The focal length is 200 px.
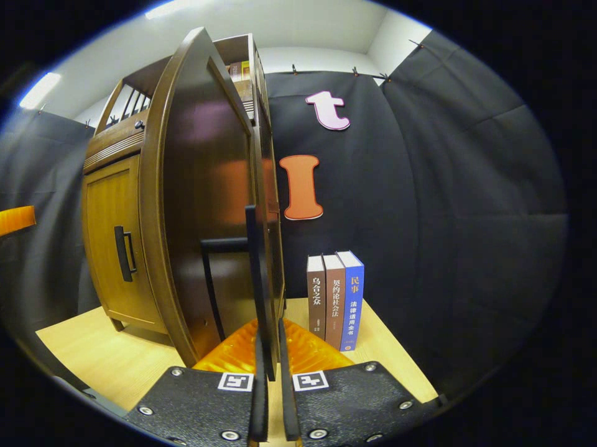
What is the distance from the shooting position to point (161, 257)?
9.0cm

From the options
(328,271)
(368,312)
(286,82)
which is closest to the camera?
(328,271)

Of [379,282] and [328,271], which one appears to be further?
[379,282]

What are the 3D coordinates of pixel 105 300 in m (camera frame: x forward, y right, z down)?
(0.354, -0.600, 0.285)

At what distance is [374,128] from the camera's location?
836 millimetres

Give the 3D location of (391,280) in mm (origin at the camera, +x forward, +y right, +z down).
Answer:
(861, 465, 305)

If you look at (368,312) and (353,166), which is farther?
(353,166)

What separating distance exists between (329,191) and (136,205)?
723 millimetres

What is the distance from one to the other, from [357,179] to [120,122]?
0.938 meters

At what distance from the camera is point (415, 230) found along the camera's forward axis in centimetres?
84.2

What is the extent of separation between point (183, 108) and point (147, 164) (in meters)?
0.059

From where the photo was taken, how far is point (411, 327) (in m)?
0.806

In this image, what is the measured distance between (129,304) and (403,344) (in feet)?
4.222

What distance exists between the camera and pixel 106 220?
0.335 metres

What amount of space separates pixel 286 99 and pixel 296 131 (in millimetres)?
227

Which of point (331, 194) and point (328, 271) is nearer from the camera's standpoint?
point (328, 271)

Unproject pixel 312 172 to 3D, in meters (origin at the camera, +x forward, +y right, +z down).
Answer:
(0.841, 0.066, -0.249)

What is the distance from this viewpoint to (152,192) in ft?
0.286

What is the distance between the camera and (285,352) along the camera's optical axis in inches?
3.41

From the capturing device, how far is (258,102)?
363 millimetres

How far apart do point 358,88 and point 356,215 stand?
81.4cm

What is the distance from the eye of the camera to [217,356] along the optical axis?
0.251ft

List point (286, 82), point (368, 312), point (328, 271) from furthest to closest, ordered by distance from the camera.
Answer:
point (286, 82), point (368, 312), point (328, 271)
